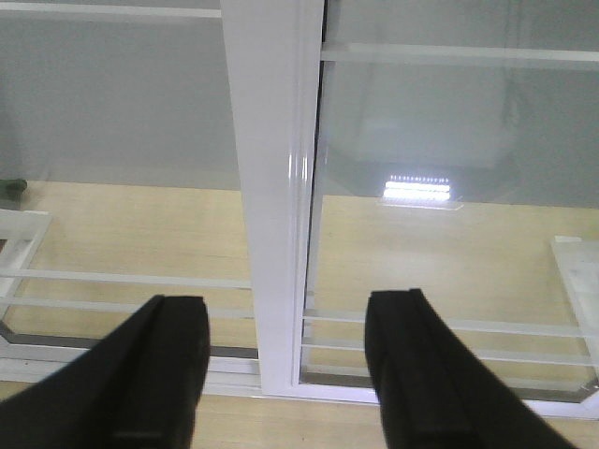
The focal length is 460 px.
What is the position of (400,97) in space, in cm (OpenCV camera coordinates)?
(10.4, -9.9, 42.8)

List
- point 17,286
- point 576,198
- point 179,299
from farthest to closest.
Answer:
point 17,286, point 576,198, point 179,299

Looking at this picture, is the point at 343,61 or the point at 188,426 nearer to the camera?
the point at 188,426

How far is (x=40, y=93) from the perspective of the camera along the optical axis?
0.484 m

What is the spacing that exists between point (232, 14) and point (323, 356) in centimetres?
71.8

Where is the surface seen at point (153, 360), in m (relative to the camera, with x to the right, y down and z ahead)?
(-0.027, 0.031, 0.093)

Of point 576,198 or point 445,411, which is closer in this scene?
point 445,411

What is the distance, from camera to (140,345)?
9.5 cm

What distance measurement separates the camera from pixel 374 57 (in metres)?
0.392

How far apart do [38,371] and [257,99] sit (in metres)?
0.930

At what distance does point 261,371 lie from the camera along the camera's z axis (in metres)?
0.910

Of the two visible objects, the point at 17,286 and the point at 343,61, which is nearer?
the point at 343,61

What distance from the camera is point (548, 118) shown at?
17.01 inches

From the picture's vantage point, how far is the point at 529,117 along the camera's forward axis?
1.424ft

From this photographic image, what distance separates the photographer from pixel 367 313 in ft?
0.384

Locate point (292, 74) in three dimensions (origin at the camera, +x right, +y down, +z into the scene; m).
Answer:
(0.004, -0.112, 0.397)

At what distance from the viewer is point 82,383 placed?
0.259ft

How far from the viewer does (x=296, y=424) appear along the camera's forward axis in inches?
38.21

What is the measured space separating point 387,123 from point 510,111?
0.111 m

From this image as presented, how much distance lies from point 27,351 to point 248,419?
1.641 feet

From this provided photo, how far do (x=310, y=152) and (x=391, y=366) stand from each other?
0.378m

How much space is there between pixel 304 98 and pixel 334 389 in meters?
0.727

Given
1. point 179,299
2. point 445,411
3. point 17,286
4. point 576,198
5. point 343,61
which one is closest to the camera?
point 445,411
